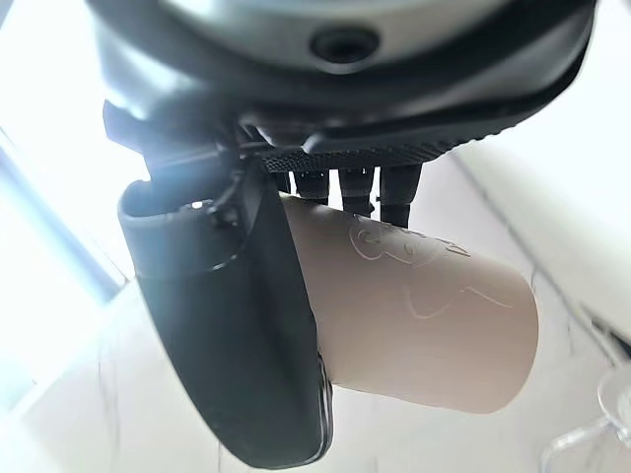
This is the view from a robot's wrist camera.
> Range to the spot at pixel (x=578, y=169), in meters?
0.296 meters, roughly.
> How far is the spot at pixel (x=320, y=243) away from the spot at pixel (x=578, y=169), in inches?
~13.5 inches
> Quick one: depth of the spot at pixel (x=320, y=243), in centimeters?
About 9.4 centimeters from the camera.
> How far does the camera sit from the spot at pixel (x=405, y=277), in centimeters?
Its depth is about 9.7 centimeters.
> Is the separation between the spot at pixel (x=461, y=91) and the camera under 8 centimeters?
Yes.
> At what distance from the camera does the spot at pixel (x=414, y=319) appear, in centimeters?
The depth is 9.3 centimeters.
